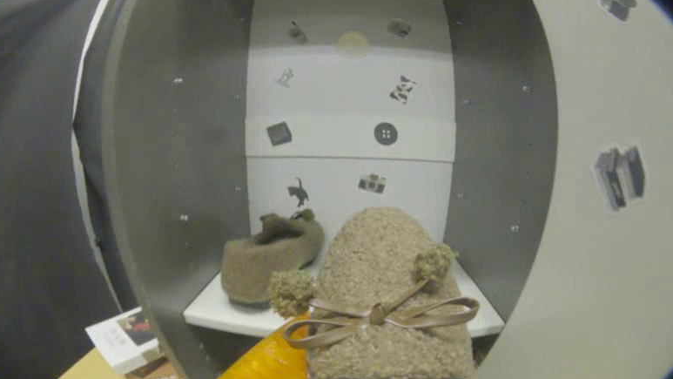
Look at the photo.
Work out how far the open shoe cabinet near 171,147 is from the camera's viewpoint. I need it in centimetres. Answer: 24.5
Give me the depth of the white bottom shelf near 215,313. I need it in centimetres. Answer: 26.1
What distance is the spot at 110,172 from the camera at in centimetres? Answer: 16.9
